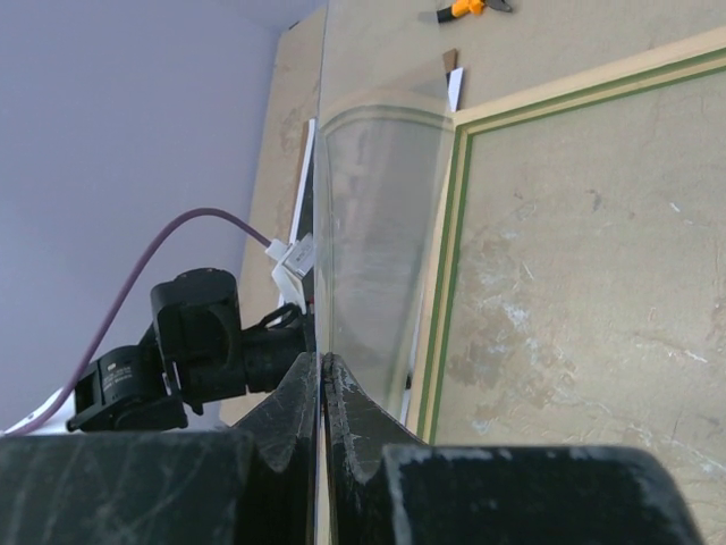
checking depth order, the point at 110,270 or the point at 719,232 nearer the camera?
Answer:
point at 719,232
Does the point at 40,48 or the point at 698,232 sit farther from the camera?
Answer:
point at 40,48
In the actual world, the point at 521,136 is how far from the point at 221,302, in inches? Leave out the unit.
Answer:
11.7
Estimate how far from the lens the point at 221,302 is. [inches] Leave out the unit.
Answer:
15.1
What's the camera's distance to the point at 521,136, in inches? Leave out the unit.
Answer:
17.6
distance from camera to the point at 572,246, in inches? Leave out the unit.
Answer:
15.5
Based on this photo, what's the distance between the point at 719,232 and the point at 572,246, in inches? Leave out the unit.
Answer:
3.7
In the actual world, the point at 40,48 is how far from the point at 698,232, in inches? Leave out the unit.
Answer:
32.7
